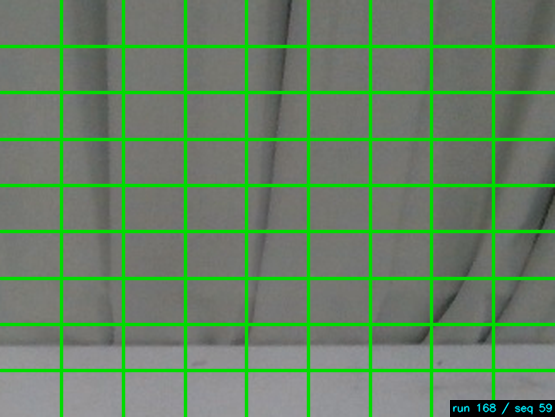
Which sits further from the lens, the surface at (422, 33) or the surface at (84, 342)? The surface at (84, 342).
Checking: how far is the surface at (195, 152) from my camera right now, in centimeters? 49 centimetres.
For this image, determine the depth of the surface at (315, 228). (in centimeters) 54 centimetres.
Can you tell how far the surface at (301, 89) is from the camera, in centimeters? 48 centimetres.
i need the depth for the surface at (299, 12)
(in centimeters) 46 centimetres.
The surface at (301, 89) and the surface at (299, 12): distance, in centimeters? 5 centimetres.
